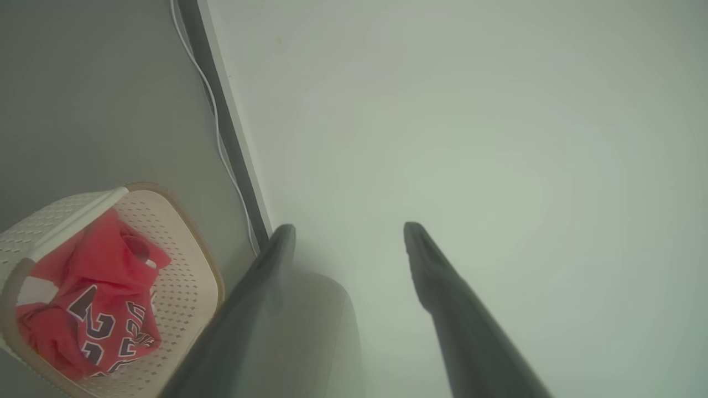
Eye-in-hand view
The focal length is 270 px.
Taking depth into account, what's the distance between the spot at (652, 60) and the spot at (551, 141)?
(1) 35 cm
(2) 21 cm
(2)
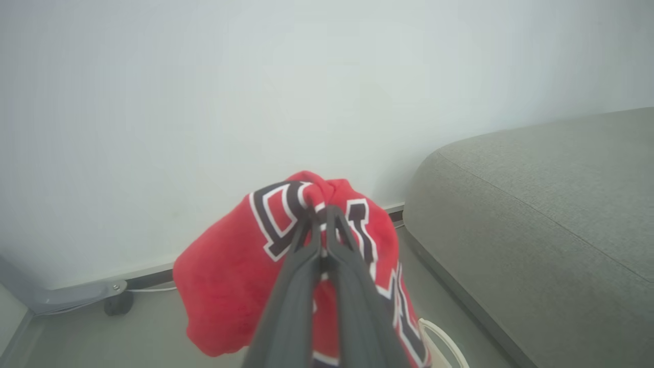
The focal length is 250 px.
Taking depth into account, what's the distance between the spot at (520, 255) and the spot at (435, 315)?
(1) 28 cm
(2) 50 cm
(1)
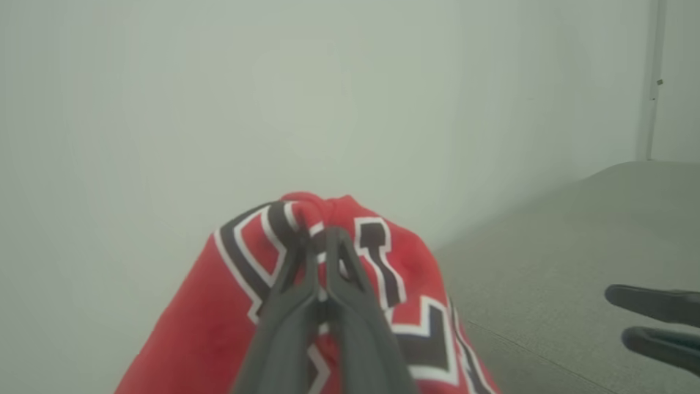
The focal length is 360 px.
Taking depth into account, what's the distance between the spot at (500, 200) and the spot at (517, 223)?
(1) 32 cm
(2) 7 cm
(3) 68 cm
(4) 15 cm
(1)
